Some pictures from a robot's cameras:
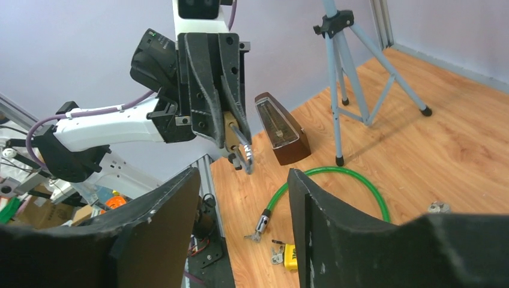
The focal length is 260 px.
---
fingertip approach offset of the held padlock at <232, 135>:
6.2 cm
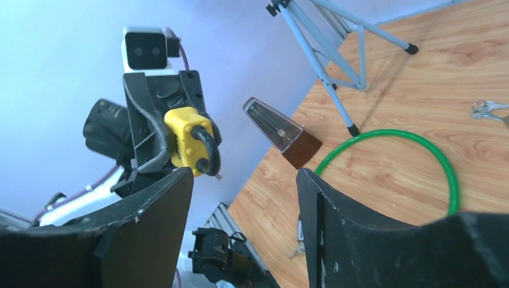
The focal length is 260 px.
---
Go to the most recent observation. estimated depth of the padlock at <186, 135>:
18.2 cm
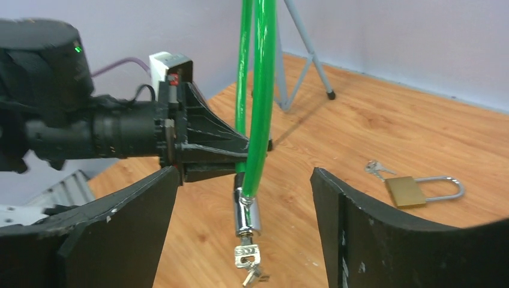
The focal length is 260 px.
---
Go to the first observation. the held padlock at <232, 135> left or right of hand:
Left
